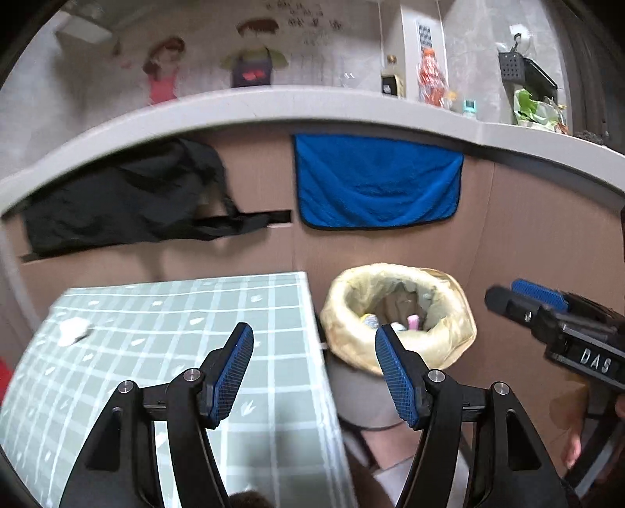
[request] What distance separates the spot at pixel [178, 316] from the spot at pixel [449, 281]? I need it in millimeters. Just the number.
[reply] 495
[request] How far into the scene is the spot at pixel [178, 316], counting from the camera? I need it in millimeters. Just the number.
[reply] 346
[request] What's the depth of the spot at pixel [477, 378] in this frame? I need it in millimeters. Just the number.
[reply] 451
